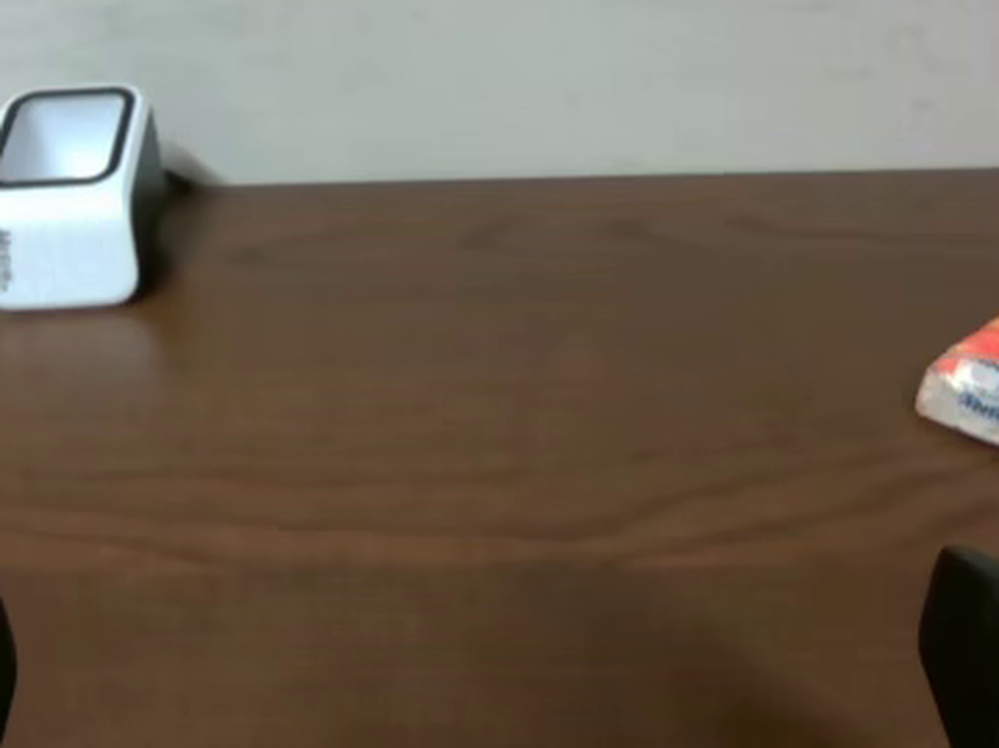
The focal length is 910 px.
Left or right of the claw is the white barcode scanner?
Left.
tcp to the white barcode scanner along the approach axis, how far
Measure in centimetres.
38.0 cm.
